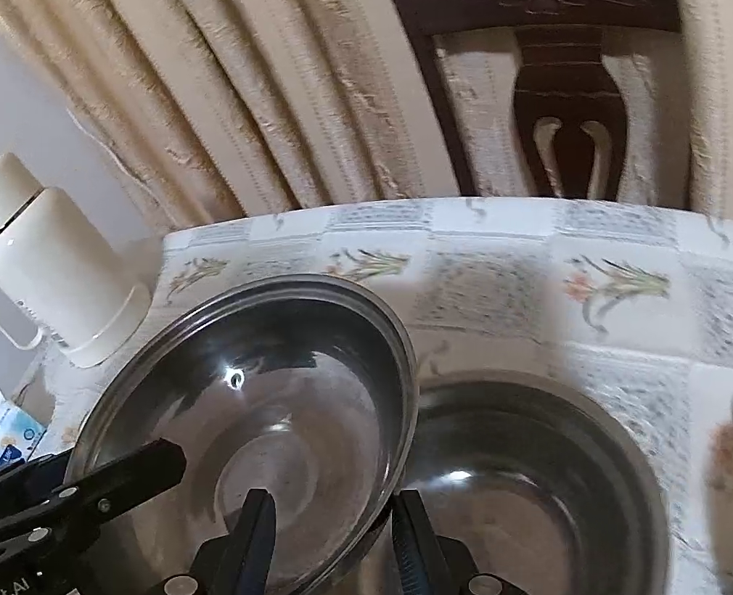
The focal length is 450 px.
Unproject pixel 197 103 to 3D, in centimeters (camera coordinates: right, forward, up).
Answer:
(-28.0, 68.5, 34.9)

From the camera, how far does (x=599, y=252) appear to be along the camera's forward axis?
0.298 metres

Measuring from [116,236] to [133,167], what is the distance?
8.45 inches

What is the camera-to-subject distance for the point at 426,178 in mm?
726

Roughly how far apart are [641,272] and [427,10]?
1.447 ft

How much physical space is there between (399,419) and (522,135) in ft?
1.852

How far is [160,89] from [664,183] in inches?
32.88

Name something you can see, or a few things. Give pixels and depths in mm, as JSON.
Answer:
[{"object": "cream thermos jug", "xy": [43, 267], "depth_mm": 348}, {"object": "dark wooden chair", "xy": [559, 70], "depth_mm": 481}]

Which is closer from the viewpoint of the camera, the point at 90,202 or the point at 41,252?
the point at 41,252

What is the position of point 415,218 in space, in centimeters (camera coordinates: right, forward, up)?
(4.2, 37.8, 6.9)

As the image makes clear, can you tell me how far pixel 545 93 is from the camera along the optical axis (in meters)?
0.514

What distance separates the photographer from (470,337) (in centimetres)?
28.1

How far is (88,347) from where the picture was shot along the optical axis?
40.2cm

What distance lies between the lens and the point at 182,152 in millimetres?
777

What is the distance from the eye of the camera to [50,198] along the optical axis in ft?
1.156

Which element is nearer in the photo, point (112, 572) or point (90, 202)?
point (112, 572)

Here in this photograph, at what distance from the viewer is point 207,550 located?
82mm
